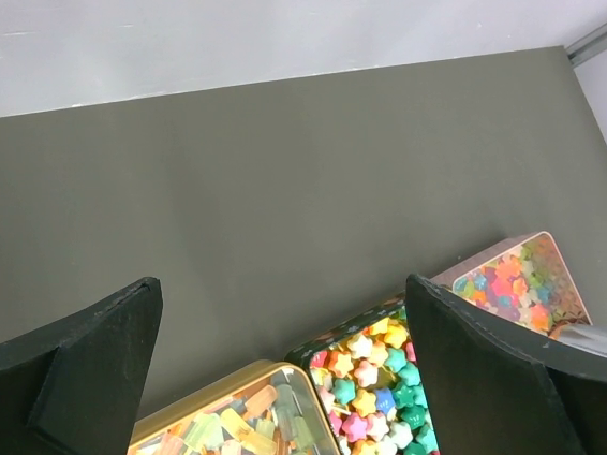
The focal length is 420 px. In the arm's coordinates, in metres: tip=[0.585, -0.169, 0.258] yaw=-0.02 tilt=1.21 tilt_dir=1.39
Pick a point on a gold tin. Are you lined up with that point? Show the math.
Gold tin: at (193, 445)
Going straight down, the gripper lands at: (185, 332)
Offset right in the picture ~ 0.012 m
Offset up in the picture ~ -0.088 m
Picture right, in the arm's axes = (cos(yaw), sin(yaw)) = (cos(-0.02), sin(-0.02)) = (1.000, -0.020)
Picture up, in the arm's axes = (-sin(yaw), cos(yaw)) = (0.020, 1.000)
Move = offset right * picture right + offset up * picture up = 0.012 * (1.000, -0.020) + (-0.088) * (0.020, 1.000) = (0.010, -0.088) m
New position = tip + move = (0.585, -0.169) + (0.010, -0.088) = (0.595, -0.257) m
Length of the move = sqrt(0.010**2 + (-0.088)**2) = 0.089 m
Lined up (within 0.02 m)? 0.089 >= 0.02, so no
